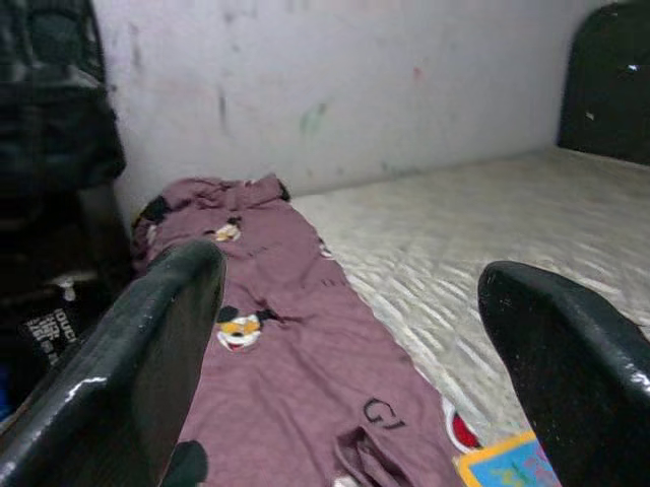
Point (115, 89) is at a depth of 46 inches.
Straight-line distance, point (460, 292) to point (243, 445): 20 inches.
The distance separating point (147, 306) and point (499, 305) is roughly 3 inches.
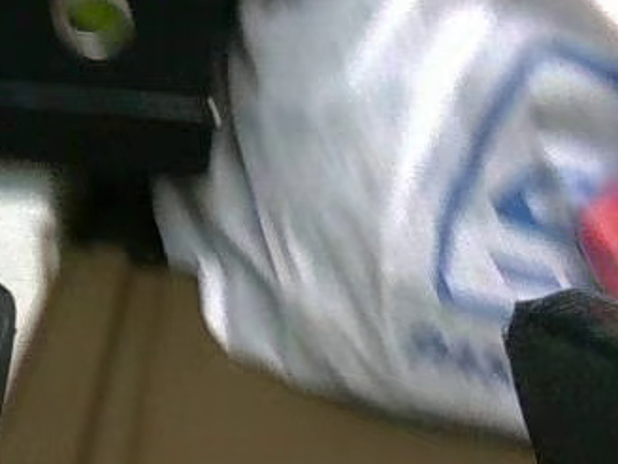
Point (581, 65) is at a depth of 11 inches.
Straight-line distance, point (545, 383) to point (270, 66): 10 inches.
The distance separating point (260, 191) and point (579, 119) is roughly 4 inches.
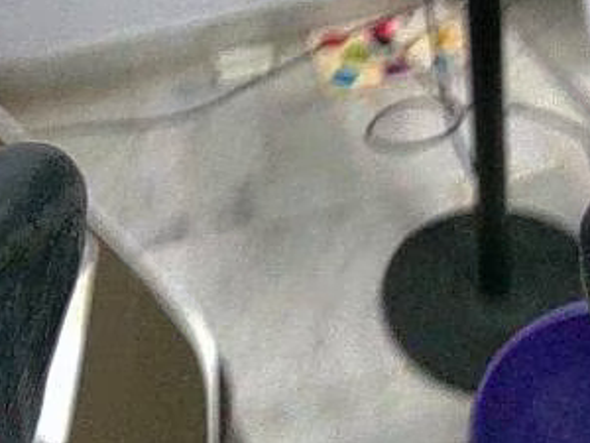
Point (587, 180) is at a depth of 45 inches.
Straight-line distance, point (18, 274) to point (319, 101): 51 inches.
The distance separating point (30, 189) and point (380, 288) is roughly 39 inches.
